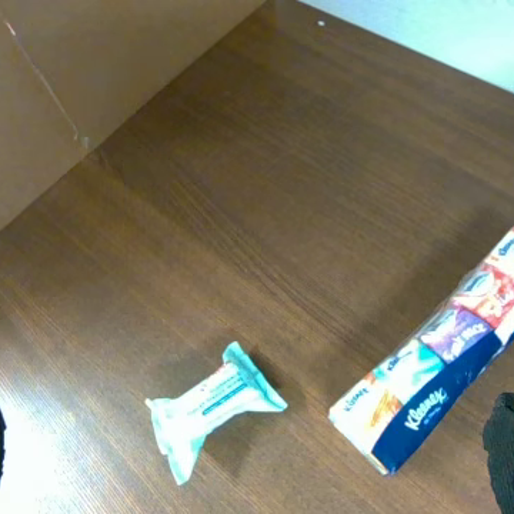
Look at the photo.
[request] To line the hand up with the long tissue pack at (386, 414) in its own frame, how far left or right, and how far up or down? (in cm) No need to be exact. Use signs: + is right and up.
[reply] (11, -23)
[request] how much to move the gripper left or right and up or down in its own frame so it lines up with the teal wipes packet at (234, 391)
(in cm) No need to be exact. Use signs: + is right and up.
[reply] (-3, -23)
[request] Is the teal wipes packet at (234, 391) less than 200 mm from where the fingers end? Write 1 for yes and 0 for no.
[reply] 0
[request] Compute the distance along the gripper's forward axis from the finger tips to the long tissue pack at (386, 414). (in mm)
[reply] 231
